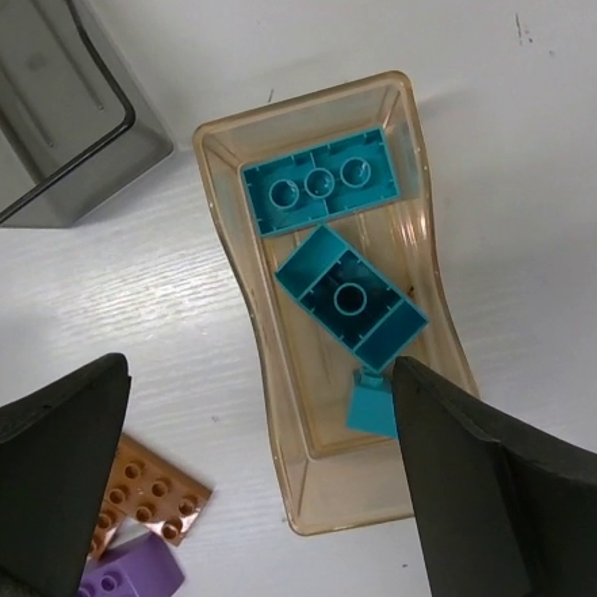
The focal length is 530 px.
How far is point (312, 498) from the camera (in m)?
0.225
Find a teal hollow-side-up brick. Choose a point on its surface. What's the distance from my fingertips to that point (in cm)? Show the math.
Where the fingertips would meet: pixel (257, 369), depth: about 14.9 cm
Teal hollow-side-up brick: pixel (372, 318), depth: about 22.2 cm
Ahead = object depth - fingertip depth = 22.2 - 14.9 = 7.3 cm
Right of the fingertips: about 4.5 cm
Down from the fingertips: about -1.2 cm
Distance = sqrt(ahead^2 + right^2 + down^2) = sqrt(7.3^2 + 4.5^2 + (-1.2)^2) = 8.7 cm
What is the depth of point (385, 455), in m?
0.258
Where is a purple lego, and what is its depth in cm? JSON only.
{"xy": [136, 576], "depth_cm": 26.1}
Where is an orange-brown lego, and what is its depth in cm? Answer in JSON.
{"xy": [148, 490], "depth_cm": 26.6}
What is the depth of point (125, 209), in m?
0.264
